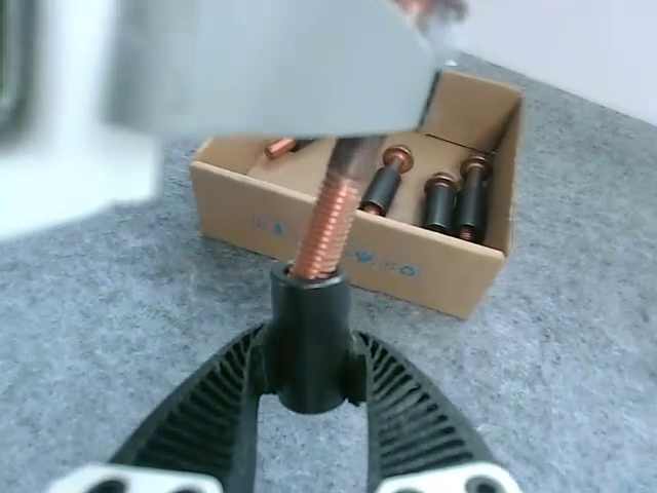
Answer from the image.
In the comparison between the black cylindrical sleeve seen at [309, 309] and pixel [478, 421], the closer to the camera is the black cylindrical sleeve seen at [309, 309].
From where the picture was taken, pixel [610, 288] is about twenty-seven centimetres away.
Along the camera's viewing axis, pixel [380, 335] is twenty-three centimetres out.
Pixel [330, 335] lies at roughly eleven centimetres from the camera.
Pixel [559, 121] sits thirty-eight centimetres from the camera.
